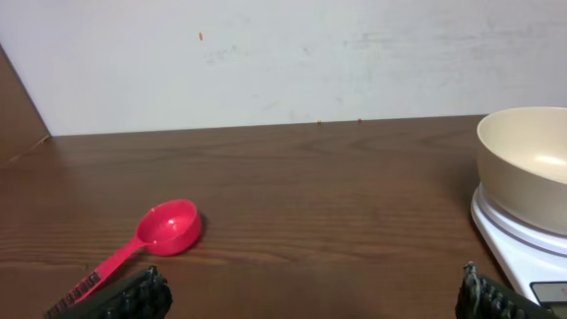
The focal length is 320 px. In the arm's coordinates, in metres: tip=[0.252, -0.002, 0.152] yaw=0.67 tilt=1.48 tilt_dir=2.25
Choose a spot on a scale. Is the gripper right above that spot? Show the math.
Scale: at (565, 271)
Going straight down, the gripper lands: below the image
Offset right in the image ≈ 0.202 m
Offset up in the image ≈ 0.121 m
Image right, in the arm's axes = (cos(yaw), sin(yaw)) = (cos(0.67), sin(0.67)) = (0.784, 0.621)
Image up, in the arm's axes = (-sin(yaw), cos(yaw)) = (-0.621, 0.784)
Move = offset right × image right + offset up × image up = 0.202 × (0.784, 0.621) + 0.121 × (-0.621, 0.784) = (0.083, 0.220) m
New position = tip + move = (0.252, -0.002) + (0.083, 0.220) = (0.335, 0.218) m
Length of the move = √(0.083² + 0.220²) = 0.235 m
Lined up (within 0.02 m)? 0.235 ≥ 0.02, so no
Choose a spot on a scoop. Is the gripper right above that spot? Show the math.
Scoop: at (169, 226)
Going straight down, the gripper lands: below the image
Offset right in the image ≈ -0.174 m
Offset up in the image ≈ 0.214 m
Image right, in the arm's axes = (cos(yaw), sin(yaw)) = (cos(0.67), sin(0.67)) = (0.784, 0.621)
Image up, in the arm's axes = (-sin(yaw), cos(yaw)) = (-0.621, 0.784)
Move = offset right × image right + offset up × image up = -0.174 × (0.784, 0.621) + 0.214 × (-0.621, 0.784) = (-0.269, 0.060) m
New position = tip + move = (0.252, -0.002) + (-0.269, 0.060) = (-0.017, 0.058) m
Length of the move = √((-0.269)² + 0.060²) = 0.276 m
Lined up (within 0.02 m)? 0.276 ≥ 0.02, so no
